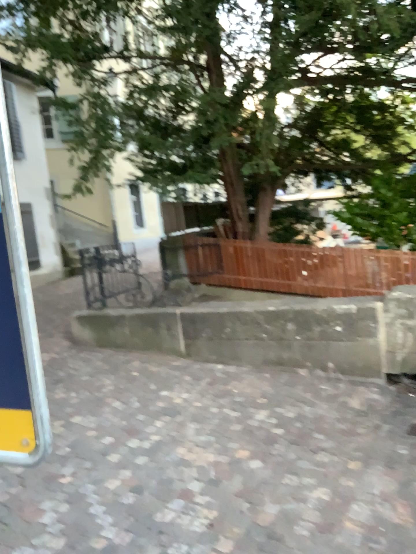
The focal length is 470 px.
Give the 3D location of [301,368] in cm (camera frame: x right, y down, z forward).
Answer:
(92, 95, 457)

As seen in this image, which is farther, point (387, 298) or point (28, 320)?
point (387, 298)

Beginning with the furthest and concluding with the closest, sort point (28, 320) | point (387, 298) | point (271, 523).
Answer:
1. point (387, 298)
2. point (271, 523)
3. point (28, 320)

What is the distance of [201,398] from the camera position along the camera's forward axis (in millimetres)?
4172

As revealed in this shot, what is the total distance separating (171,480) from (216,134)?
323 centimetres

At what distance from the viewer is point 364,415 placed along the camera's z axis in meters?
3.59

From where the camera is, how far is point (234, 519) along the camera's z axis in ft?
7.93

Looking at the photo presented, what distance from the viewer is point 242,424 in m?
3.59

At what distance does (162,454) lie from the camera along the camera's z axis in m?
3.19

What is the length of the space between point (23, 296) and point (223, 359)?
4.20 metres

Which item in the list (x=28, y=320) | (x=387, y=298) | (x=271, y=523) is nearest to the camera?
(x=28, y=320)

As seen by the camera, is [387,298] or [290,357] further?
[290,357]

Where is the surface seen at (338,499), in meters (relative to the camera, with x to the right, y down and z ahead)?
(0.70, 1.23, 2.51)

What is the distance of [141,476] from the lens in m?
2.93

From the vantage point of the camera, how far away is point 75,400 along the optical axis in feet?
14.1

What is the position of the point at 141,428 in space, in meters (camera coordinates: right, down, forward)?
(-0.51, 1.22, 3.63)

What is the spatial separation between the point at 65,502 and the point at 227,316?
2.57 metres

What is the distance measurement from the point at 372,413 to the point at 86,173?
135 inches

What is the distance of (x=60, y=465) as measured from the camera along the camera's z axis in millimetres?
3199

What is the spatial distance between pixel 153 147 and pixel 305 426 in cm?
307

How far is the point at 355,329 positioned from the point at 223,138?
224 centimetres

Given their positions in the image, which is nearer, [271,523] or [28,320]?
[28,320]

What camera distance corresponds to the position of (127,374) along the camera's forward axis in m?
4.92
